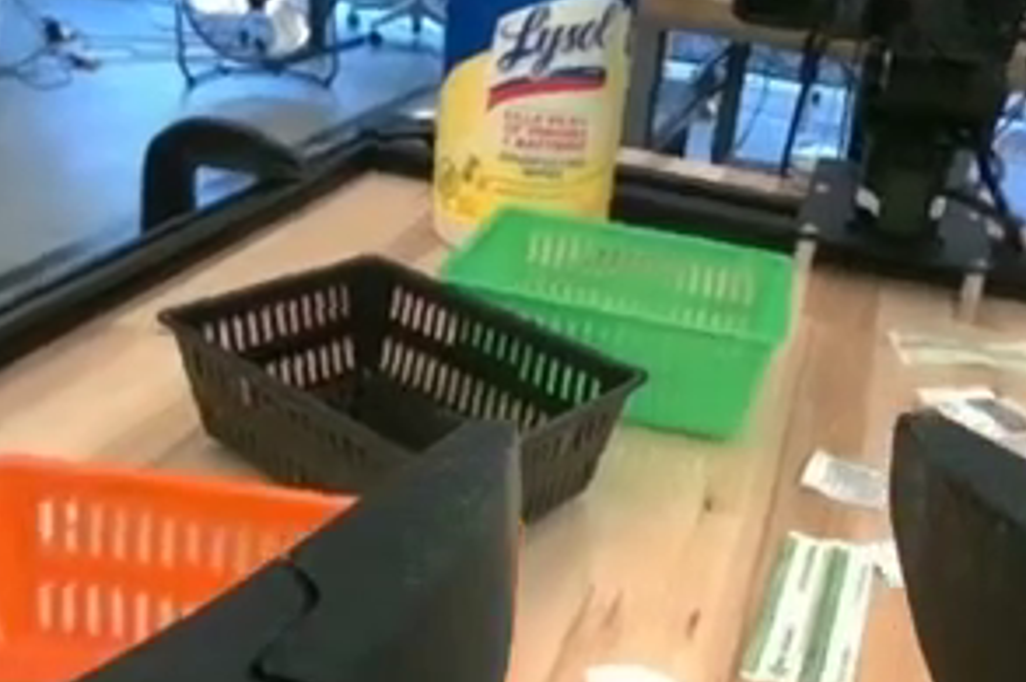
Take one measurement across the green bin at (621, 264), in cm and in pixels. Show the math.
Physical size ≈ 12.5 cm
Opposite edges: (490, 300), (776, 350)
Apparent size = √((776 - 490)² + (350 - 300)²) = 290 px
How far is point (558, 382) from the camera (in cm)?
45.8
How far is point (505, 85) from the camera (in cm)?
63.9
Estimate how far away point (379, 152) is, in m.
0.82
